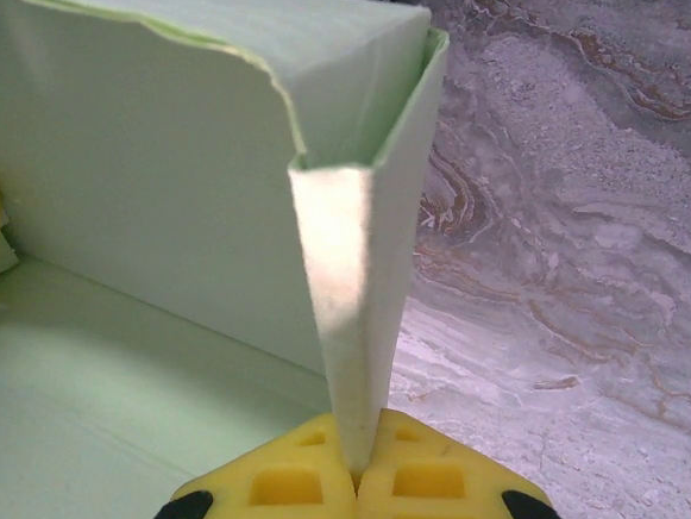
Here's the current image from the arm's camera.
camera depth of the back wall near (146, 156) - 130 millimeters.
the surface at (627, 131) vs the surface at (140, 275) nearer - The surface at (140, 275).
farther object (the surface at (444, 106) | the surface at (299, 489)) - The surface at (444, 106).
